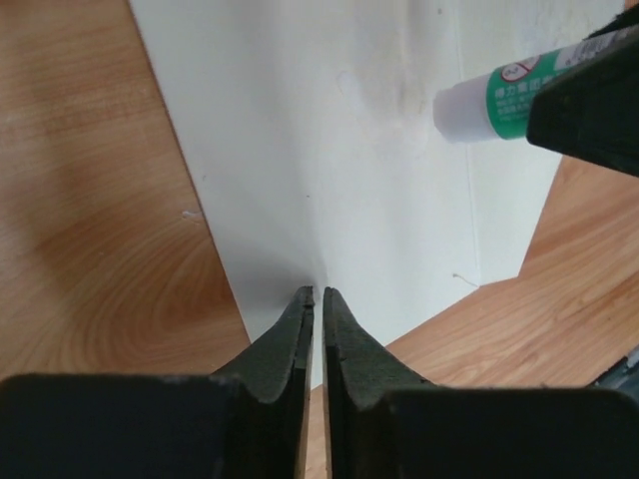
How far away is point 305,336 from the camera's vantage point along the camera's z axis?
104mm

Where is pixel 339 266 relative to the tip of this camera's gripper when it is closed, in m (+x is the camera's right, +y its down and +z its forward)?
(0.008, -0.009, 0.010)

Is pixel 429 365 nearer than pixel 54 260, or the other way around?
pixel 54 260

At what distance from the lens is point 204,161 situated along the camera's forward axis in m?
0.12

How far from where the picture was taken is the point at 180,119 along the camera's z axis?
11.9 centimetres

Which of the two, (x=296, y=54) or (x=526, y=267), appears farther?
(x=526, y=267)

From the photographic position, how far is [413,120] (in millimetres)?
159

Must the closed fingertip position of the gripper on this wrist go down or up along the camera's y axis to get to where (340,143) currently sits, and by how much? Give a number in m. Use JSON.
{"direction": "up", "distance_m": 0.051}

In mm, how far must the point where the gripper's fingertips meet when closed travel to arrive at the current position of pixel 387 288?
38

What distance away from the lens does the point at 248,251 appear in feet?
0.46

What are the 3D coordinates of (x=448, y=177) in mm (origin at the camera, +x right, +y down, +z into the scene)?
(53, -25, 176)

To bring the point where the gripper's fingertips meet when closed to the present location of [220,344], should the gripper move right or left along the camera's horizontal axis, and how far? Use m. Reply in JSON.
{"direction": "left", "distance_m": 0.032}

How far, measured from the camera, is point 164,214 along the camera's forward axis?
12.4 cm

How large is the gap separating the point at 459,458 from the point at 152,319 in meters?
0.12

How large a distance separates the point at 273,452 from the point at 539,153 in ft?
0.64

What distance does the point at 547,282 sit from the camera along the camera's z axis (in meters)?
0.23

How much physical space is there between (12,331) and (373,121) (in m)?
0.12

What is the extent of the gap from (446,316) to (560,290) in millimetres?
91

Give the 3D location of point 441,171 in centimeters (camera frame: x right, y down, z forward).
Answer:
(4.9, -2.7, 17.3)

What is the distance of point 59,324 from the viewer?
4.62 inches

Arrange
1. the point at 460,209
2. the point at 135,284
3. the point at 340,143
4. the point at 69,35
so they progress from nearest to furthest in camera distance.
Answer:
the point at 69,35
the point at 135,284
the point at 340,143
the point at 460,209

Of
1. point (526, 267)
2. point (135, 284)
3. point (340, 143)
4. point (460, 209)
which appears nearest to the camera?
point (135, 284)

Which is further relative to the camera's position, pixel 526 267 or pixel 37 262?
pixel 526 267

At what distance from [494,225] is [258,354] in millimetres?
148

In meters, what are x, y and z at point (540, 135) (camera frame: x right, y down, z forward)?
(0.050, -0.024, 0.098)

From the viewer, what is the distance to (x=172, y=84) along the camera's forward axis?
4.55 inches

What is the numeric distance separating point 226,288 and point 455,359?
0.13m
